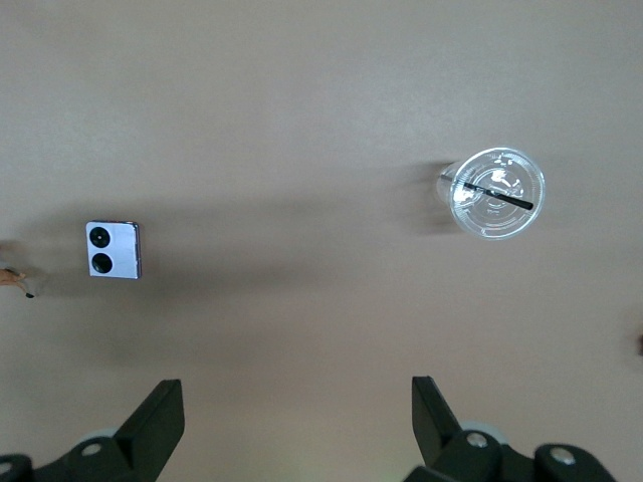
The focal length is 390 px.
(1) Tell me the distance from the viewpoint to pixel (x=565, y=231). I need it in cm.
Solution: 55.1 cm
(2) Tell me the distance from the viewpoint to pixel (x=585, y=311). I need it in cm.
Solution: 57.4 cm
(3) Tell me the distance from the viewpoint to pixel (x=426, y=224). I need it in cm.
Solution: 56.0 cm
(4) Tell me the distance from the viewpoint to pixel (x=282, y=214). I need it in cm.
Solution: 56.8 cm
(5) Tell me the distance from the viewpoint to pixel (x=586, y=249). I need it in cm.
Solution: 55.4 cm
